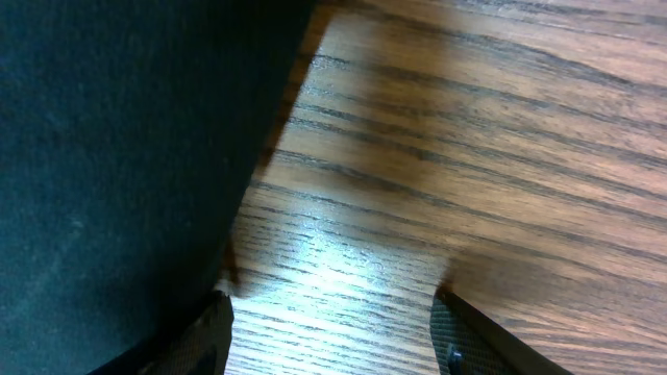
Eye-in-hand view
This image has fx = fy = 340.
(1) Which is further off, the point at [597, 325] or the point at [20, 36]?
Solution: the point at [597, 325]
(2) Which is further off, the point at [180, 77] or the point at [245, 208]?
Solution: the point at [245, 208]
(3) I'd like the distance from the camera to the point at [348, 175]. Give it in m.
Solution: 0.083 metres
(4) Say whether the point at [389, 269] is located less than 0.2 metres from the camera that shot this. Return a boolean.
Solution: true
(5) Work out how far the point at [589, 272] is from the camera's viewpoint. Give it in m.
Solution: 0.087 metres
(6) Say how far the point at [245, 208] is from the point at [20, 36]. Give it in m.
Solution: 0.057 metres
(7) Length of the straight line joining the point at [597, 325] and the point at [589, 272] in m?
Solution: 0.019 metres
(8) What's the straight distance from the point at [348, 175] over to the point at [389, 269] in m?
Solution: 0.030 metres
